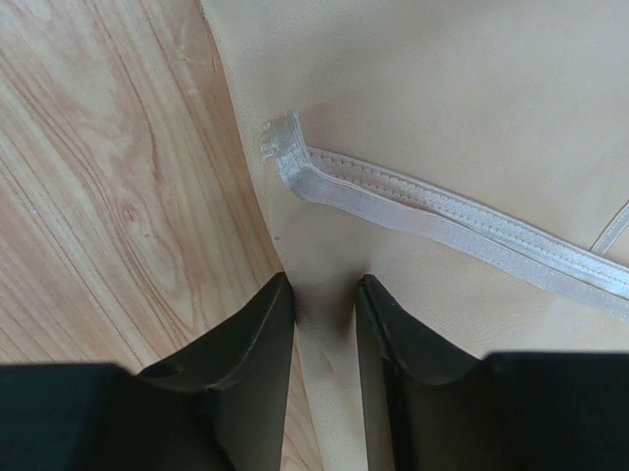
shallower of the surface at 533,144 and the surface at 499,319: The surface at 533,144.
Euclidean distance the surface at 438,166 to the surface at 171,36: 8.7 cm.
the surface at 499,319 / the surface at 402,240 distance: 5.7 cm.
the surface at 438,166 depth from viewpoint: 14.6 cm.
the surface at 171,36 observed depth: 11.9 cm.
